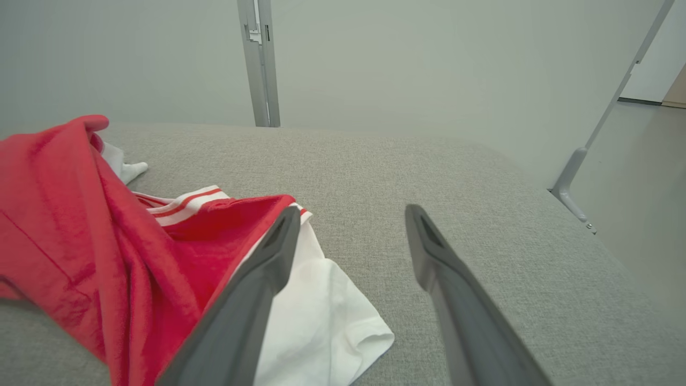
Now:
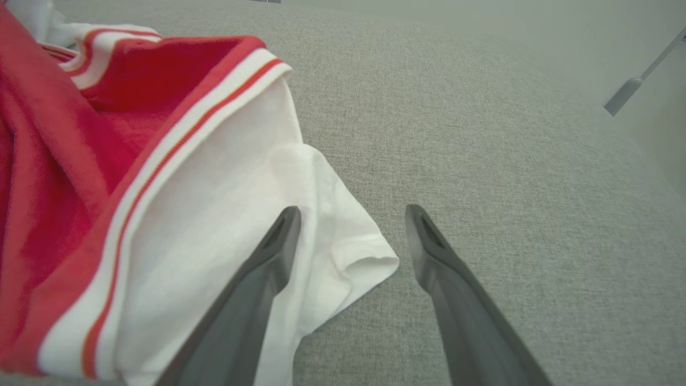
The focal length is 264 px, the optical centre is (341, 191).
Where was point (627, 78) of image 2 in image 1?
[573, 149]
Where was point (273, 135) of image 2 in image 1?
[302, 253]
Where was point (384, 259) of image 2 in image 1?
[383, 335]
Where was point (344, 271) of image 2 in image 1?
[356, 347]
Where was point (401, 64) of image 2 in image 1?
[381, 177]
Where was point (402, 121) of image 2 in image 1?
[386, 224]
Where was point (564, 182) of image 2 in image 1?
[511, 260]
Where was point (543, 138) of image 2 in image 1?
[493, 226]
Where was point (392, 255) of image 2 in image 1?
[389, 332]
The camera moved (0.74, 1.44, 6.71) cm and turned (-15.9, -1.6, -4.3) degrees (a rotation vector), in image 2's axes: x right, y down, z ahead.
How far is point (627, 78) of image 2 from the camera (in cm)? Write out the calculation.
In image 1: (573, 149)
Lens distortion: too large to triangulate
Estimated depth ~ 67.2 cm
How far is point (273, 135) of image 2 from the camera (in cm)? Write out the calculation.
In image 1: (302, 253)
Lens distortion: small
With the camera's turn undone = (302, 253) rotated by (15.9, 1.6, 4.3) degrees = (309, 176)
Parallax in y = 176 - 135 = 41 px
Pixels from centre = 176 - 191 = -15 px
Depth = (focal length * move down - pixels from centre * move ahead) / parallax = (264 * 1.44 - (-15) * 6.71) / 41 = (380.16 - (-100.65)) / 41 = 480.81 / 41 = 11.7 cm
